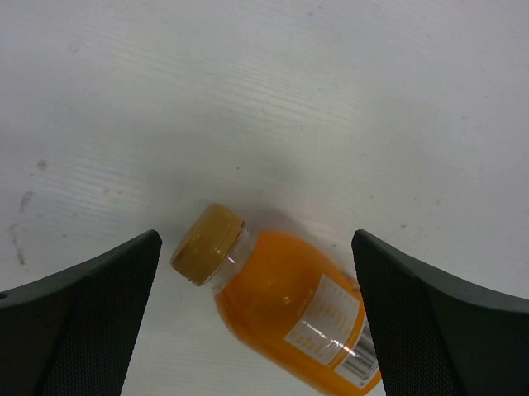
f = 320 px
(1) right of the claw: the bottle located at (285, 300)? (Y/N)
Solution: Y
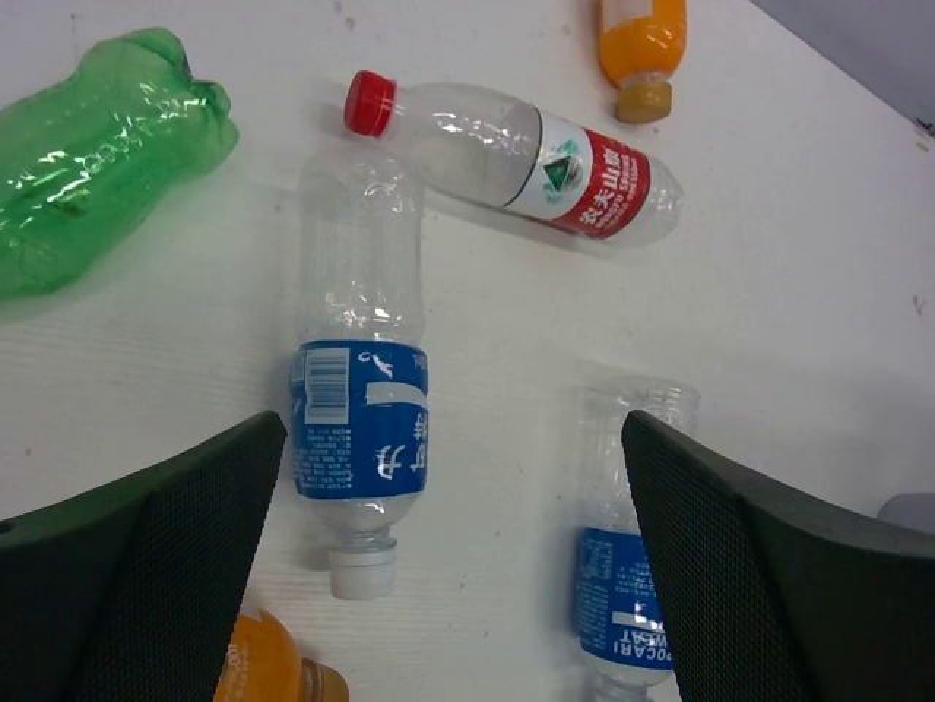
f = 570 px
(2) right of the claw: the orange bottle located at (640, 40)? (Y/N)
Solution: Y
